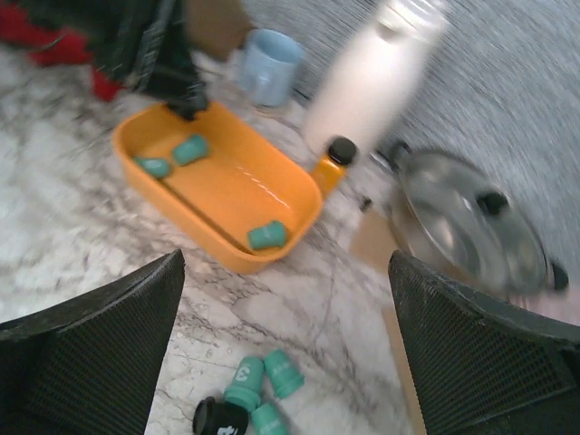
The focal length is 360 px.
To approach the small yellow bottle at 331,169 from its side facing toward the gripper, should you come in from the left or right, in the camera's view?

left

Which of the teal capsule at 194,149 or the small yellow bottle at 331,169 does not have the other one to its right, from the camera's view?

the small yellow bottle

